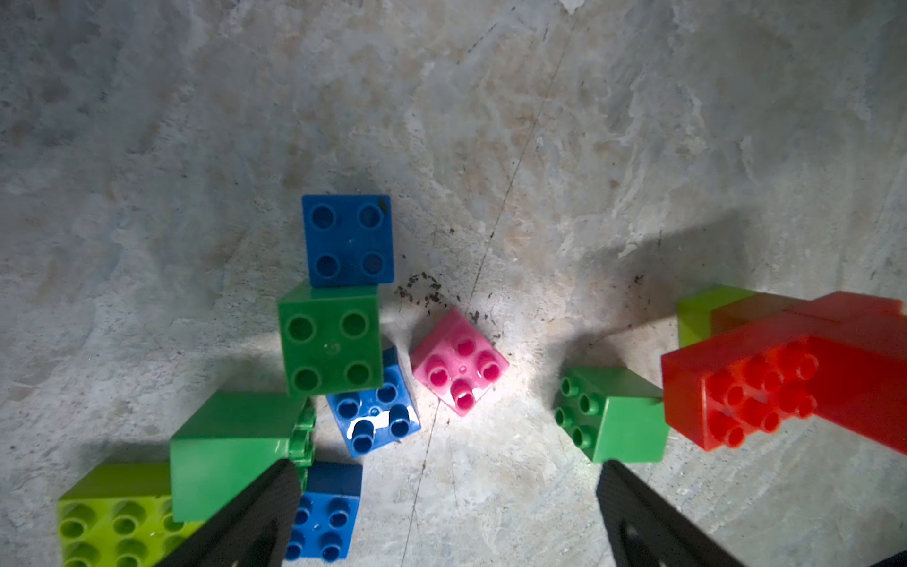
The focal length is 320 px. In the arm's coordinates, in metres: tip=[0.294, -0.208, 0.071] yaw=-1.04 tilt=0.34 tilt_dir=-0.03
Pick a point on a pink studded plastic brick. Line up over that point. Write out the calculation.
Pink studded plastic brick: at (458, 365)
Spot straight below the gripper: (428, 393)
Error right in the picture ~ 0.014 m
Error up in the picture ~ 0.010 m
Picture right, in the arm's axes = (cos(yaw), sin(yaw)) = (cos(-1.04), sin(-1.04)) = (0.506, -0.862)
Picture up, in the arm's axes = (-sin(yaw), cos(yaw)) = (0.862, 0.506)
Move = error right * picture right + error up * picture up = 0.014 * (0.506, -0.862) + 0.010 * (0.862, 0.506) = (0.016, -0.007) m
New position = tip + move = (0.294, -0.208) + (0.016, -0.007) = (0.310, -0.215) m
Length of the move = sqrt(0.016**2 + (-0.007)**2) = 0.017 m
Lined up to begin with (within 0.02 m)? 0.017 < 0.02, so yes
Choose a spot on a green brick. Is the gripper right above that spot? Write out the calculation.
Green brick: at (609, 414)
Spot straight below the gripper: (428, 393)
Error right in the picture ~ 0.083 m
Error up in the picture ~ -0.013 m
Picture right, in the arm's axes = (cos(yaw), sin(yaw)) = (cos(-1.04), sin(-1.04)) = (0.506, -0.862)
Picture up, in the arm's axes = (-sin(yaw), cos(yaw)) = (0.862, 0.506)
Move = error right * picture right + error up * picture up = 0.083 * (0.506, -0.862) + (-0.013) * (0.862, 0.506) = (0.031, -0.078) m
New position = tip + move = (0.294, -0.208) + (0.031, -0.078) = (0.325, -0.286) m
Length of the move = sqrt(0.031**2 + (-0.078)**2) = 0.084 m
Lined up (within 0.02 m)? 0.084 >= 0.02, so no
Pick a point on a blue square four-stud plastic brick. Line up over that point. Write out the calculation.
Blue square four-stud plastic brick: at (347, 221)
Spot straight below the gripper: (428, 393)
Error right in the picture ~ -0.029 m
Error up in the picture ~ 0.068 m
Picture right, in the arm's axes = (cos(yaw), sin(yaw)) = (cos(-1.04), sin(-1.04)) = (0.506, -0.862)
Picture up, in the arm's axes = (-sin(yaw), cos(yaw)) = (0.862, 0.506)
Move = error right * picture right + error up * picture up = -0.029 * (0.506, -0.862) + 0.068 * (0.862, 0.506) = (0.044, 0.059) m
New position = tip + move = (0.294, -0.208) + (0.044, 0.059) = (0.338, -0.149) m
Length of the move = sqrt(0.044**2 + 0.059**2) = 0.074 m
Lined up to begin with (within 0.02 m)? 0.074 >= 0.02, so no
